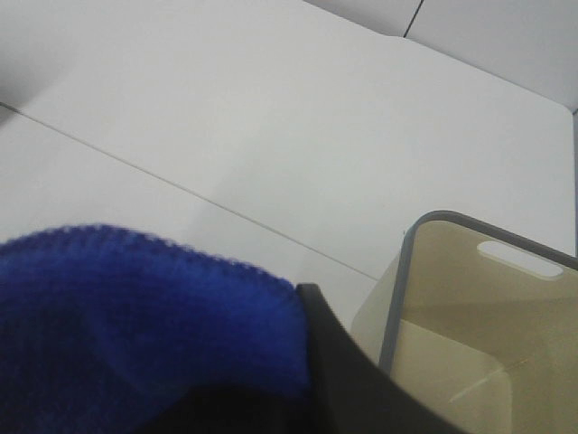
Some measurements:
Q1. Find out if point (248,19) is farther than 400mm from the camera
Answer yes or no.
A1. yes

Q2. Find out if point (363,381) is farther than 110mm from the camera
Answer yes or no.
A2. no

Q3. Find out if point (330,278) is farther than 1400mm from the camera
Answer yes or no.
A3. no

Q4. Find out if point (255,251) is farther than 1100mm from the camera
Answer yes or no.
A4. no

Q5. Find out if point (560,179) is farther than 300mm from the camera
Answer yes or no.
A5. yes

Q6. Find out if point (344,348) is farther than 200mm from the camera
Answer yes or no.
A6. no

